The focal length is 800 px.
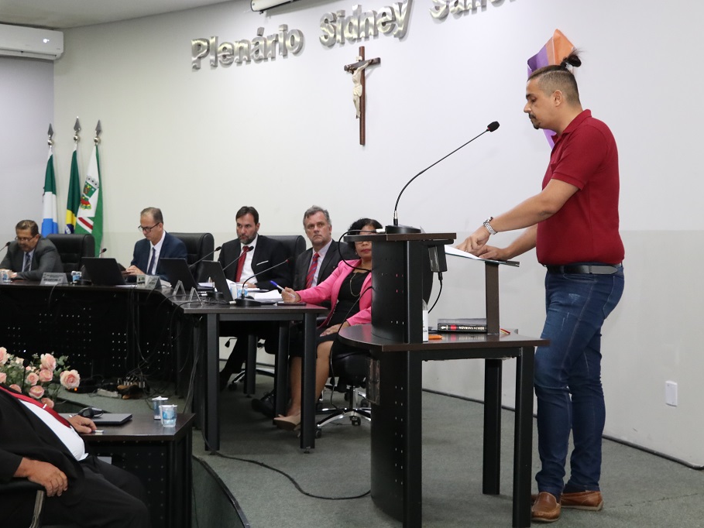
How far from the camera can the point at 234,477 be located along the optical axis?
3.30 m

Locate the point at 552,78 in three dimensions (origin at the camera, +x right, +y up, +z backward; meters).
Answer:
(0.67, 0.62, -2.69)

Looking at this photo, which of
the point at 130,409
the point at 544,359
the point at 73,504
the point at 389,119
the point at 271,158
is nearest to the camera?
the point at 73,504

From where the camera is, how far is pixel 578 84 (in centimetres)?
429

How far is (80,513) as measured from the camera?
7.25 feet

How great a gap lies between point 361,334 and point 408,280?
1.18ft

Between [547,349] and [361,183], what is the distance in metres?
3.38

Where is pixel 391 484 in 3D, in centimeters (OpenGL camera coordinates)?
(13, -73, -267)

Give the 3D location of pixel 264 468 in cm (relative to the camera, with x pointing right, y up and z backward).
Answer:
(-37, -87, -344)

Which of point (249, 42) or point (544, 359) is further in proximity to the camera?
point (249, 42)

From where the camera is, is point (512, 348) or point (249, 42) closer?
point (512, 348)

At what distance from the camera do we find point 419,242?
2565 millimetres

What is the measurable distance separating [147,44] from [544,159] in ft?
14.9

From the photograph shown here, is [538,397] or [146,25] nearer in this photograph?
[538,397]

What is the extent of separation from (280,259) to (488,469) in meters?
2.69

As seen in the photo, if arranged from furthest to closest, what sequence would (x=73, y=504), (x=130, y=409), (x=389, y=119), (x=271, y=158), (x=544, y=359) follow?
(x=271, y=158), (x=389, y=119), (x=130, y=409), (x=544, y=359), (x=73, y=504)

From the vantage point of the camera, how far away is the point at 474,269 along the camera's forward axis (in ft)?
16.8

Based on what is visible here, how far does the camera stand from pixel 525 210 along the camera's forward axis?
2.57 meters

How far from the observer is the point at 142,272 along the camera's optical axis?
5749 mm

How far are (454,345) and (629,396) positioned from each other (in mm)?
1825

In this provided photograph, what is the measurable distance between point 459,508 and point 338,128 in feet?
12.5

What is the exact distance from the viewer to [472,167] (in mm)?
5042

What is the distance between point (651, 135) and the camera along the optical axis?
3802mm
